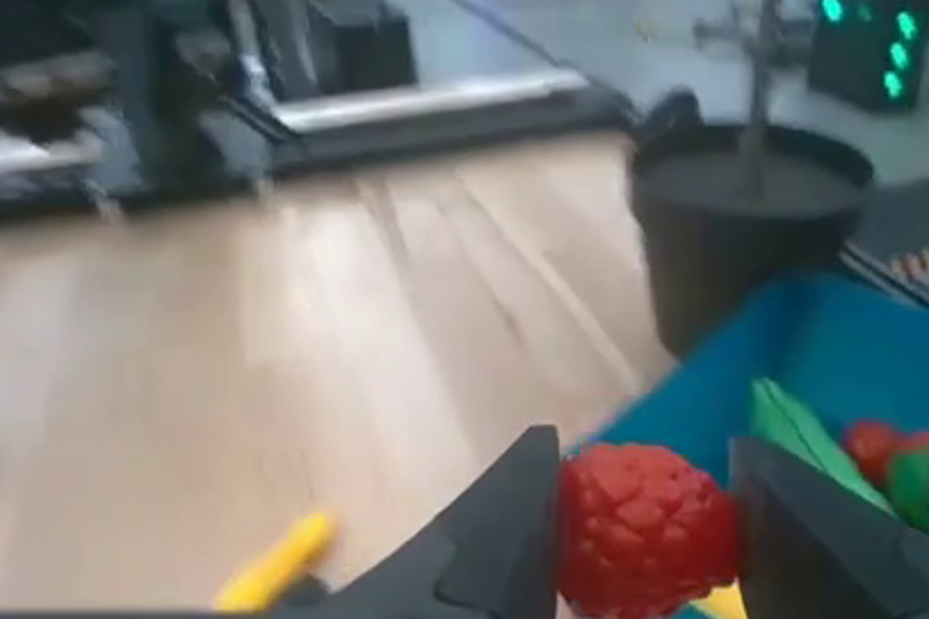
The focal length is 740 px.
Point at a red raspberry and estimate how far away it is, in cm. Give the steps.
Pixel: (649, 515)
Edges: (649, 446), (649, 617)
Size in the image = 617 - 446 = 171 px
Actual size ~ 2.3 cm
Depth = focal length * actual size / size in the image = 740 * 2.3 / 171 = 10.0 cm
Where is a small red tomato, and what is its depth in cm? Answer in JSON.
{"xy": [870, 437], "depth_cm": 30.3}
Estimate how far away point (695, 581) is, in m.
0.10
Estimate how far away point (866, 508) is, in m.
0.08
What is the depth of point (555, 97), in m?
0.71
